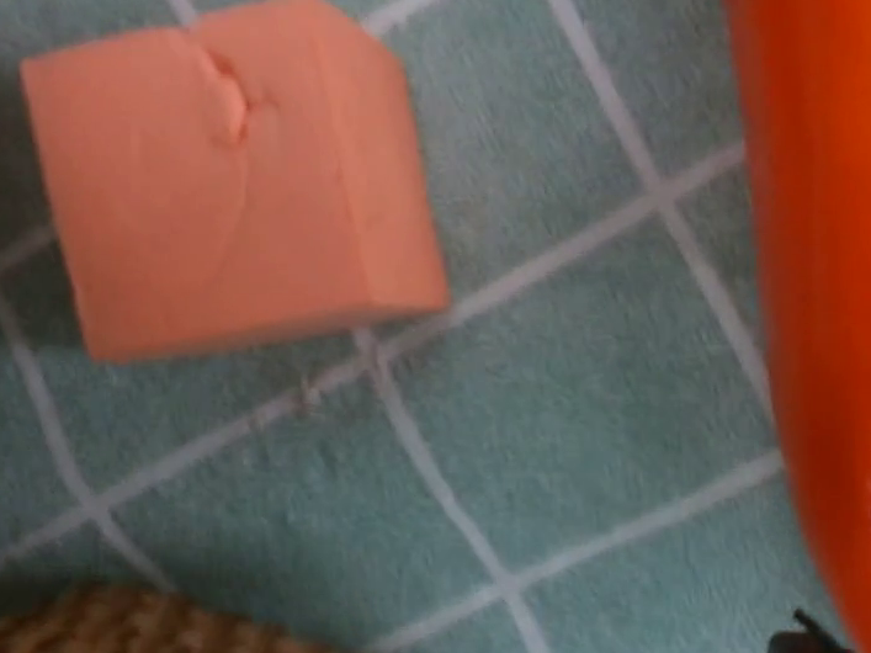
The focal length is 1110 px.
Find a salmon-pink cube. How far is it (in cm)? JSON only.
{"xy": [228, 174], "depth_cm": 13.5}
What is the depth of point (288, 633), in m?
0.181
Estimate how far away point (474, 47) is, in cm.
17.2
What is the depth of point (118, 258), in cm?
13.8
